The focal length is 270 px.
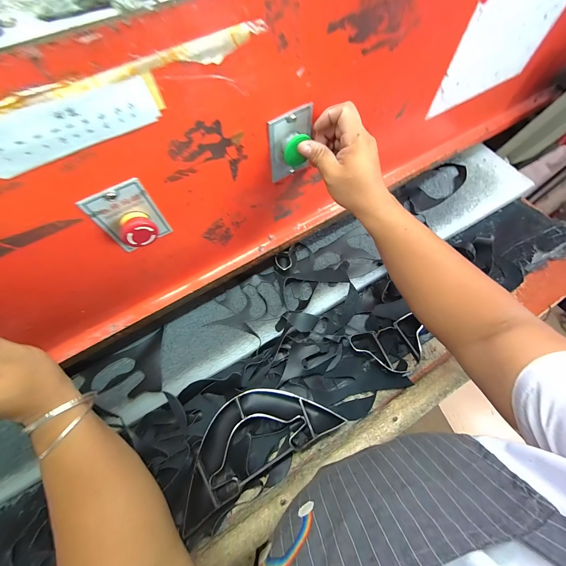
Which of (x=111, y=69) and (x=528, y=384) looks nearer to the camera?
(x=111, y=69)

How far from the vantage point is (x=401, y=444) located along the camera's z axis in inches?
10.67

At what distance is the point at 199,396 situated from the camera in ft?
1.493

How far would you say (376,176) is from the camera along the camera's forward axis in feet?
1.004

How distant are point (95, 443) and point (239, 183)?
326 mm

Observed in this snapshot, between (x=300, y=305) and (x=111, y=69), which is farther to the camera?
(x=300, y=305)

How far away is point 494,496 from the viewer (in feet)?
0.628

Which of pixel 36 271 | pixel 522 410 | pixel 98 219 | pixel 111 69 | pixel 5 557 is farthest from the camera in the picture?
pixel 5 557

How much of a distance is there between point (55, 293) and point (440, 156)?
2.346 feet

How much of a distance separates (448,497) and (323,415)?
0.247 meters

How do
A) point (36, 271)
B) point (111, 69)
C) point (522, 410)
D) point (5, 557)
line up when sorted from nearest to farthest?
1. point (111, 69)
2. point (522, 410)
3. point (36, 271)
4. point (5, 557)

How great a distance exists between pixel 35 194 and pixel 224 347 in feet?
1.094

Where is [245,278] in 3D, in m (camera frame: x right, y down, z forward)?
(-0.074, -0.009, 0.535)

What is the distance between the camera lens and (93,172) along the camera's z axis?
0.242m

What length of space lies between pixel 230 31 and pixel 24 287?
0.343 m

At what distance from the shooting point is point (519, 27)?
0.403 meters

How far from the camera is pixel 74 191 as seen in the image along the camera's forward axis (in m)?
0.246

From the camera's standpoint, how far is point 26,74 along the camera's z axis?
174 millimetres

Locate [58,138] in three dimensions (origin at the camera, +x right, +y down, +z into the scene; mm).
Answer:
(-174, -112, 209)

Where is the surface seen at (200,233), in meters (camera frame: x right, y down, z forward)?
(-0.118, -0.071, 0.385)

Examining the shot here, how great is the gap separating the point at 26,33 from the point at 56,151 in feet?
0.241

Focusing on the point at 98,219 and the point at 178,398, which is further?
the point at 178,398

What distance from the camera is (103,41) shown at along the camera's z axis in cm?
18.1
